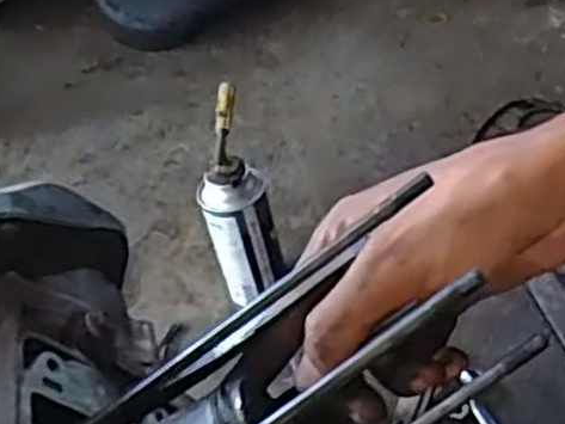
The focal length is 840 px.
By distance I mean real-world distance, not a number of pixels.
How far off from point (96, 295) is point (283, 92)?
0.836 meters

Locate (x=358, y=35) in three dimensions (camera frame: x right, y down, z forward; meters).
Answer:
(0.118, -0.271, 1.277)

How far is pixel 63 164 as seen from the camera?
1208 mm

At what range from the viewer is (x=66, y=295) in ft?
1.379

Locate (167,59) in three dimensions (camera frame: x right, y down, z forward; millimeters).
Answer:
(-174, -241, 1362)

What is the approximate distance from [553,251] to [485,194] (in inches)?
1.89

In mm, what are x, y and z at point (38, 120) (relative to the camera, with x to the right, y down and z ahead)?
(-344, -136, 1302)

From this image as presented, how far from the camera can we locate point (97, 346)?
401mm

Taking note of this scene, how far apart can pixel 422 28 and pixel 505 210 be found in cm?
98.9

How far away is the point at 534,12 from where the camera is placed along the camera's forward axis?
1213mm

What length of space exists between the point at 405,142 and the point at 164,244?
1.077 ft

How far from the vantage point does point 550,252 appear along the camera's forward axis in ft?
1.053

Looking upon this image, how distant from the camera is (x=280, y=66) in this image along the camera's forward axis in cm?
131.6

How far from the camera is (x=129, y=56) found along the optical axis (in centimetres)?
135.6

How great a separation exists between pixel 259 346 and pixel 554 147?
141 mm

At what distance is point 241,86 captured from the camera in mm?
1291

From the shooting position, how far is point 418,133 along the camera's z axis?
110.3 cm
